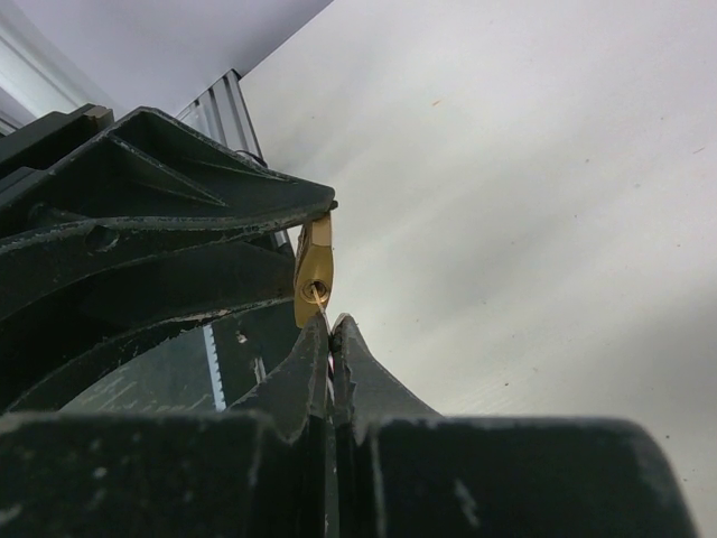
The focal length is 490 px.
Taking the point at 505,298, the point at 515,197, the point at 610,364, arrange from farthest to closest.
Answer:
the point at 515,197, the point at 505,298, the point at 610,364

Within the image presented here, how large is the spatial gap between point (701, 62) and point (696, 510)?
12.42 inches

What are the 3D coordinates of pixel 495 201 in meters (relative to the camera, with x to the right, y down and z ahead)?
(0.116, -0.057, 0.416)

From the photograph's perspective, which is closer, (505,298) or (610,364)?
(610,364)

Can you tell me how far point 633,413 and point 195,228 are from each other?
0.957 feet

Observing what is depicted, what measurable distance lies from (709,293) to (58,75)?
1.638 feet

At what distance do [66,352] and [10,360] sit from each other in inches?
0.61

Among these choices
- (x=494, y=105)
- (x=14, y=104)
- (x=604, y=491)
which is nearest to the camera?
(x=604, y=491)

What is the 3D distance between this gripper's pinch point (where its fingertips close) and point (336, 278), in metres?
0.320

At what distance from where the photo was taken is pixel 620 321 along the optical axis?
1.092 feet

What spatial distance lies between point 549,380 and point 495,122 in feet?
0.777

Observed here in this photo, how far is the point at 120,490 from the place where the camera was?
30 mm

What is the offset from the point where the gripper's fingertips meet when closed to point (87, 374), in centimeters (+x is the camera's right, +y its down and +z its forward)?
(-8.3, 1.9, 1.0)

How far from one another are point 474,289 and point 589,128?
161 mm

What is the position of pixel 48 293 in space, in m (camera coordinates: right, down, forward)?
(-0.086, 0.007, 0.130)

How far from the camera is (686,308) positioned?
1.041 ft

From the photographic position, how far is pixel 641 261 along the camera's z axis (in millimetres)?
341

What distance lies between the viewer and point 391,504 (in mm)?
31

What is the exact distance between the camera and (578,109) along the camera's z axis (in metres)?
0.411

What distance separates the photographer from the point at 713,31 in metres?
0.380

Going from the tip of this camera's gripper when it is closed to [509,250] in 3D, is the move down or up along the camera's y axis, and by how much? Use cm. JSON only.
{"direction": "up", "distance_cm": 3.2}

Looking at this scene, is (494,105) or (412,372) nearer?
(412,372)

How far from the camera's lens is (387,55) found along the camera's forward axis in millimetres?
559

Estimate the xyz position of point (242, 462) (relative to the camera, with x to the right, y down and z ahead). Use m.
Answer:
(-0.008, 0.013, 0.032)

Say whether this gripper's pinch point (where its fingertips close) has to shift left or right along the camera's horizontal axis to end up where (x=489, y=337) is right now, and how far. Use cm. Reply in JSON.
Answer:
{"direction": "right", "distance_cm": 10.7}

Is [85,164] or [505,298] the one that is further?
[505,298]

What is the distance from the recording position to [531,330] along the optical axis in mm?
360
